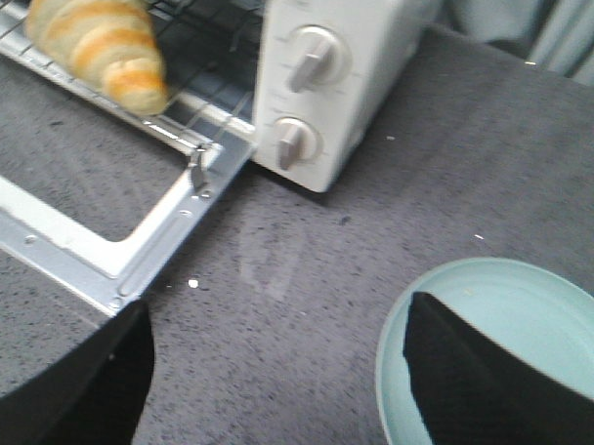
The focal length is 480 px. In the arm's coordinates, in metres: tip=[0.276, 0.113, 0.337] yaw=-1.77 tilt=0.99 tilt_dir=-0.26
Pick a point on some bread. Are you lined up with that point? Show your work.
Bread: pixel (89, 22)
Going straight down, the gripper lands: below the image
Offset right in the image ≈ -0.116 m
Offset up in the image ≈ 0.242 m
Image right, in the arm's axes = (cos(yaw), sin(yaw)) = (cos(-1.77), sin(-1.77)) = (-0.198, -0.980)
Image up, in the arm's axes = (-sin(yaw), cos(yaw)) = (0.980, -0.198)
Move = offset right * image right + offset up * image up = -0.116 * (-0.198, -0.980) + 0.242 * (0.980, -0.198) = (0.260, 0.066) m
New position = tip + move = (0.276, 0.113) + (0.260, 0.066) = (0.536, 0.179) m
Length of the move = sqrt(0.260^2 + 0.066^2) = 0.268 m
Lined up (within 0.02 m)? 0.268 >= 0.02, so no
